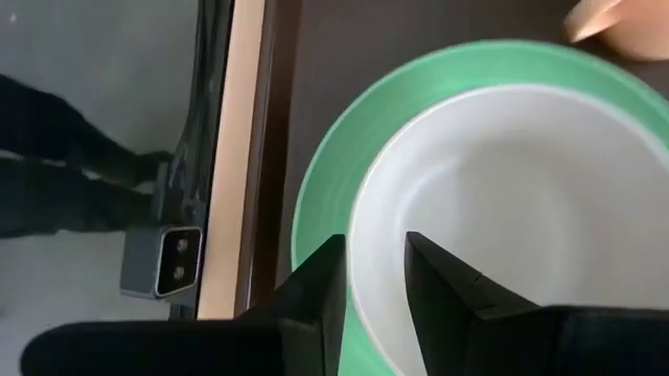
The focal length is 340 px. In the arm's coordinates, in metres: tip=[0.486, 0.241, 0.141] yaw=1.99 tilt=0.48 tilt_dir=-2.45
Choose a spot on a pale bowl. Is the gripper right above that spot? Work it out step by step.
Pale bowl: at (502, 210)
Going straight down, the gripper lands at: (381, 235)
Offset right in the picture ≈ 0.081 m
Offset up in the picture ≈ 0.017 m
Picture right, in the arm's axes = (cos(yaw), sin(yaw)) = (cos(1.99), sin(1.99)) = (-0.407, 0.913)
Picture up, in the arm's axes = (-sin(yaw), cos(yaw)) = (-0.913, -0.407)
Move = offset right · picture right + offset up · picture up = 0.081 · (-0.407, 0.913) + 0.017 · (-0.913, -0.407) = (-0.048, 0.067) m
Target = tip + move = (0.486, 0.241) + (-0.048, 0.067) = (0.438, 0.308) m
Length of the move = √((-0.048)² + 0.067²) = 0.082 m
Lined up (within 0.02 m)? 0.082 ≥ 0.02, so no
